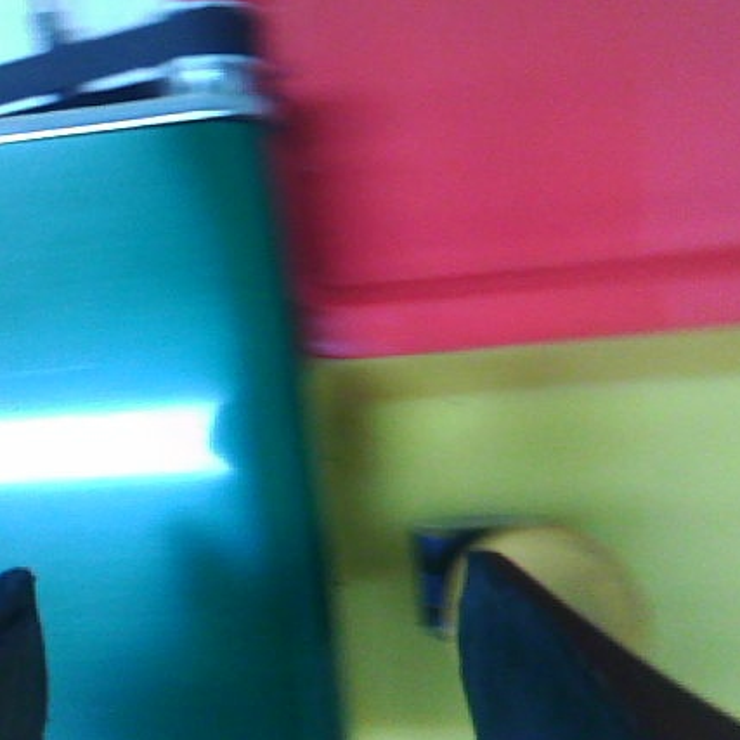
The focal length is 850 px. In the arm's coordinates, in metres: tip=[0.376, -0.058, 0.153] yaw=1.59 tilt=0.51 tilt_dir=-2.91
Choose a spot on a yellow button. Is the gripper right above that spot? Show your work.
Yellow button: at (571, 558)
Going straight down, the gripper lands at: (293, 585)
Error right in the picture ~ 0.056 m
Error up in the picture ~ 0.005 m
Picture right, in the arm's axes = (cos(yaw), sin(yaw)) = (cos(1.59), sin(1.59)) = (-0.019, 1.000)
Picture up, in the arm's axes = (-sin(yaw), cos(yaw)) = (-1.000, -0.019)
Move = error right * picture right + error up * picture up = 0.056 * (-0.019, 1.000) + 0.005 * (-1.000, -0.019) = (-0.006, 0.056) m
New position = tip + move = (0.376, -0.058) + (-0.006, 0.056) = (0.370, -0.002) m
Distance to move = sqrt((-0.006)**2 + 0.056**2) = 0.056 m
Lined up (within 0.02 m)? 0.056 >= 0.02, so no
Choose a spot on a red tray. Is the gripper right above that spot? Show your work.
Red tray: at (527, 153)
Going straight down, the gripper lands at: (293, 585)
Error right in the picture ~ 0.069 m
Error up in the picture ~ 0.120 m
Picture right, in the arm's axes = (cos(yaw), sin(yaw)) = (cos(1.59), sin(1.59)) = (-0.019, 1.000)
Picture up, in the arm's axes = (-sin(yaw), cos(yaw)) = (-1.000, -0.019)
Move = error right * picture right + error up * picture up = 0.069 * (-0.019, 1.000) + 0.120 * (-1.000, -0.019) = (-0.121, 0.067) m
New position = tip + move = (0.376, -0.058) + (-0.121, 0.067) = (0.255, 0.009) m
Distance to move = sqrt((-0.121)**2 + 0.067**2) = 0.138 m
Lined up (within 0.02 m)? 0.138 >= 0.02, so no
